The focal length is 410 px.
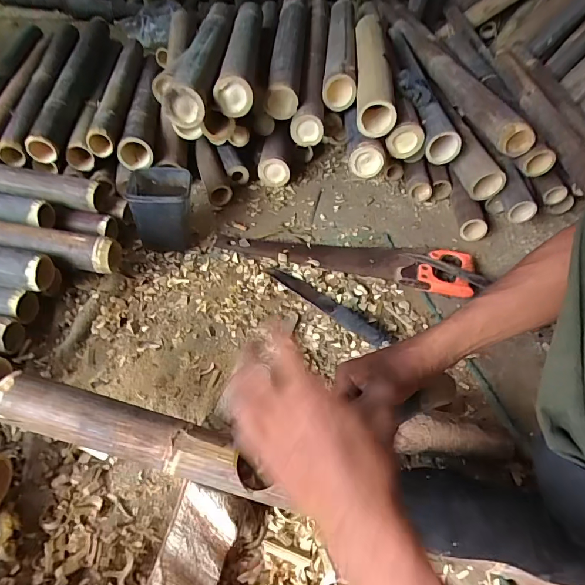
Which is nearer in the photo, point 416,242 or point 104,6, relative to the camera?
point 416,242

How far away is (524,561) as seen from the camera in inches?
15.93

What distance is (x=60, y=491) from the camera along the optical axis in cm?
48.3

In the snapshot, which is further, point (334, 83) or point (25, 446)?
point (334, 83)

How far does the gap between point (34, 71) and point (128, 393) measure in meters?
0.883

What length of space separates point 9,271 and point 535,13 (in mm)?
1755

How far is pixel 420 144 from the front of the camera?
87.3 centimetres

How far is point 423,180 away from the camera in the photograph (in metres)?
0.926

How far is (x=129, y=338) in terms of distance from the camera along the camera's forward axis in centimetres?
64.7

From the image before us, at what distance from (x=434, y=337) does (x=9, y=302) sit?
1.973 ft

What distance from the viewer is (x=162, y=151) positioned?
890 mm

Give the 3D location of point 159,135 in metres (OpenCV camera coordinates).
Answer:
(-0.293, -0.343, 0.910)

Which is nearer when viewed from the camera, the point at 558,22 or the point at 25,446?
the point at 25,446

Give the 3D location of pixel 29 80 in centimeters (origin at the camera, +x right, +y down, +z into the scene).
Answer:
(-62.3, -50.1, 97.6)

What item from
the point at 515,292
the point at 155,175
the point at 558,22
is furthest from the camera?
the point at 558,22

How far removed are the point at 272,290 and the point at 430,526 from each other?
445 millimetres

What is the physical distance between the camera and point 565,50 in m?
1.376

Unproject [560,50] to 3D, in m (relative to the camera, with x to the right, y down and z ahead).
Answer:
(0.853, -0.772, 1.375)

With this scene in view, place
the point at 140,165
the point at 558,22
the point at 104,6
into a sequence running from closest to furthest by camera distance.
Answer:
the point at 140,165
the point at 558,22
the point at 104,6

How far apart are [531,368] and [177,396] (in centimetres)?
57.5

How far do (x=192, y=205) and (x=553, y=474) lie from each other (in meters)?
0.781

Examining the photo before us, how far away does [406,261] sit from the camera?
32.16 inches

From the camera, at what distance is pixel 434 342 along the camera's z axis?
16.18 inches
